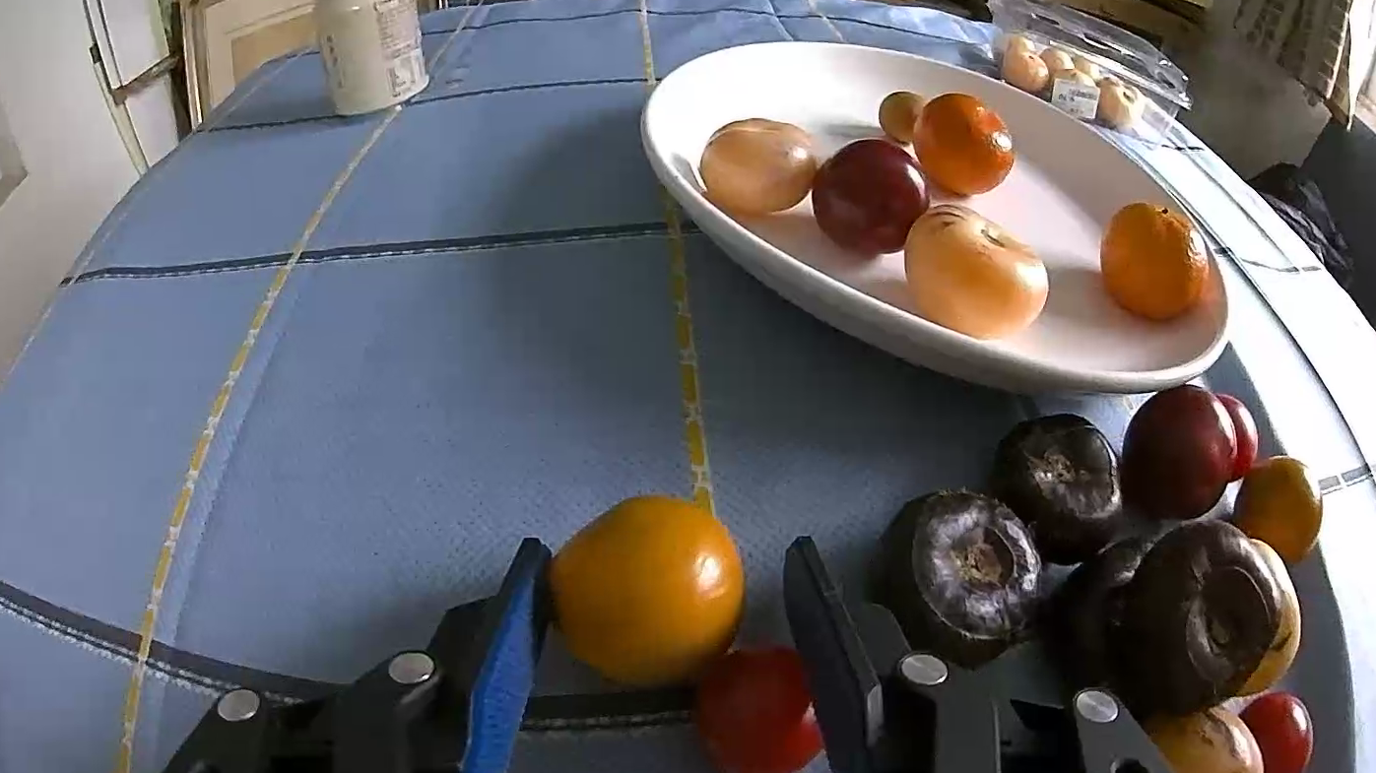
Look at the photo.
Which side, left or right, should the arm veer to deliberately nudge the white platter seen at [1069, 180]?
right
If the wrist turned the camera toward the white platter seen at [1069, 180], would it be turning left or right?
right
